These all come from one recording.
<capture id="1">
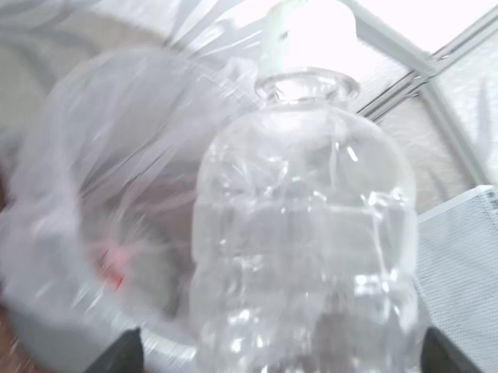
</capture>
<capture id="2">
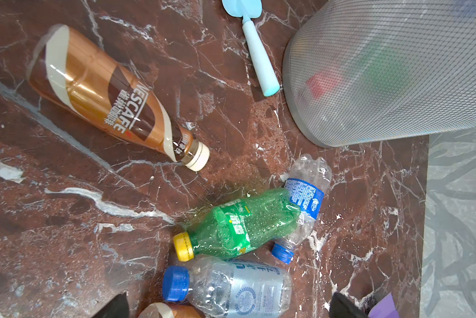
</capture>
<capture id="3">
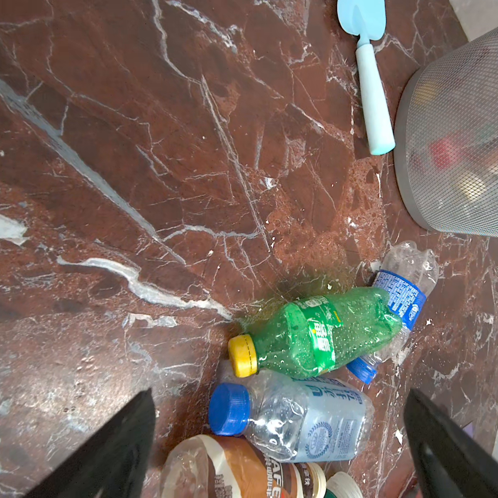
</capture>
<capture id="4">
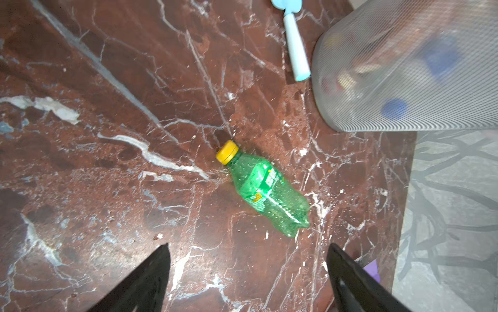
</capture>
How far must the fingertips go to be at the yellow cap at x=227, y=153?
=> 0.143 m
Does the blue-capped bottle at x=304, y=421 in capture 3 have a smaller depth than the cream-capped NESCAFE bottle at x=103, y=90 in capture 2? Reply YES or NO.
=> NO
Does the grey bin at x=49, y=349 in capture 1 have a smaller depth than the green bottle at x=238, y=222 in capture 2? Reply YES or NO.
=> NO
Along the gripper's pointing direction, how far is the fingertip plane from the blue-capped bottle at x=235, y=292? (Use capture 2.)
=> 0.099 m
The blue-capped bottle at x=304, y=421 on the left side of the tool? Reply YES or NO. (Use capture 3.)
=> NO
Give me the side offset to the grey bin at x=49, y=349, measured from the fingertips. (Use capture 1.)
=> left: 0.253 m
